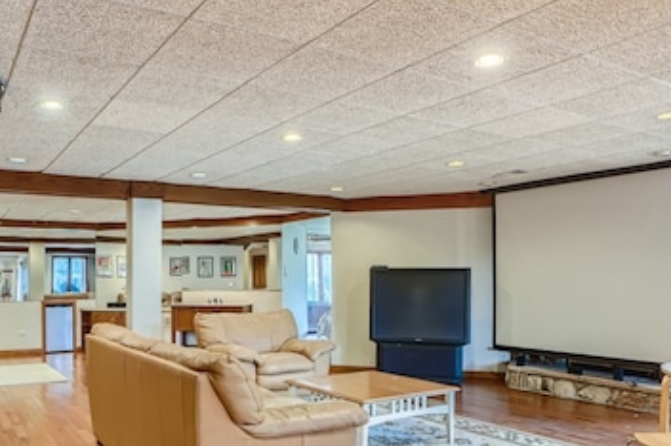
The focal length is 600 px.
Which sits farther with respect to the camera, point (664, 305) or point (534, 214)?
point (534, 214)

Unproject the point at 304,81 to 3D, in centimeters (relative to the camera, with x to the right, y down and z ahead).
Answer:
(-19, -78, 338)

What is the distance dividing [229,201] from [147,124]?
318 cm

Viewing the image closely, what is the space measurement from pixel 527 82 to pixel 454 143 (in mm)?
1568

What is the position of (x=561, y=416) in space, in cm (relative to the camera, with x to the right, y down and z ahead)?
(205, 181, 582)

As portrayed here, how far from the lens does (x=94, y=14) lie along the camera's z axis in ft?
7.80

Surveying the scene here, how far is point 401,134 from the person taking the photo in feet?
15.6

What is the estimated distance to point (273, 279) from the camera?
12471 millimetres

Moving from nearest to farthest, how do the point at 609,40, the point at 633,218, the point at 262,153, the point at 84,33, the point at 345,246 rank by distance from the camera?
the point at 84,33 → the point at 609,40 → the point at 262,153 → the point at 633,218 → the point at 345,246

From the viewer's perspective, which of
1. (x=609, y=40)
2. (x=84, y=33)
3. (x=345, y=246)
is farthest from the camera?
(x=345, y=246)

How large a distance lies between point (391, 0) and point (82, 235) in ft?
34.4

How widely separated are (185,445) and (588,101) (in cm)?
317

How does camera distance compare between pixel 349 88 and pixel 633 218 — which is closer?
pixel 349 88

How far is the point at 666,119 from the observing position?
4.56 meters

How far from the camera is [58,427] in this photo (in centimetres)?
477

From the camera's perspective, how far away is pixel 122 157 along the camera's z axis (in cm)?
518

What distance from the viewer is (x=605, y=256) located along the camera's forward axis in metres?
6.61

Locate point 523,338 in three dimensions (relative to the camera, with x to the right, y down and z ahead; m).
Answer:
(2.15, 1.38, 7.36)

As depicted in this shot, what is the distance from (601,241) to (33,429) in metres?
5.84

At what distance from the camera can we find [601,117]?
14.5 feet

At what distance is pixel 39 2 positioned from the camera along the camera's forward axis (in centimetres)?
225

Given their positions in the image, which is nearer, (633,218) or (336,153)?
(336,153)

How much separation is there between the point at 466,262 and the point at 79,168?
4928mm
